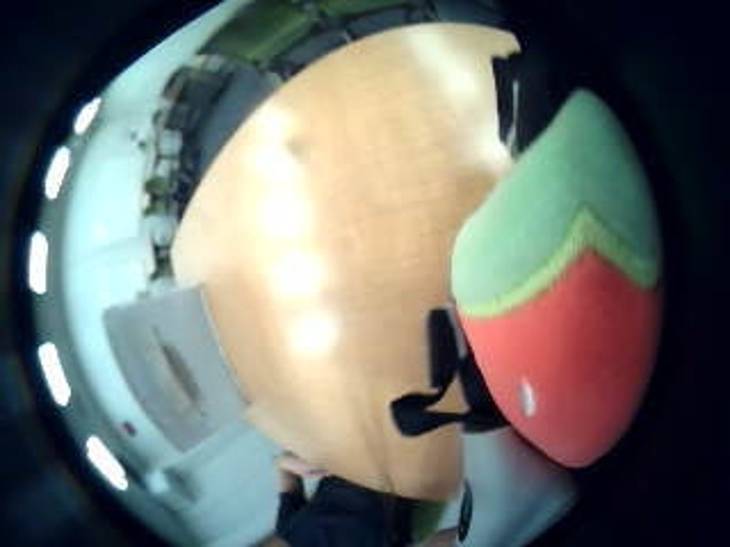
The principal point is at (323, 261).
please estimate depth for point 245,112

1.211 m

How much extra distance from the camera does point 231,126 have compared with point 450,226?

1.263 m

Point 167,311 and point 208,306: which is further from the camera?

point 208,306

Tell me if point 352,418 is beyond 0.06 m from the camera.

yes

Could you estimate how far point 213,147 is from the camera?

1.550 m

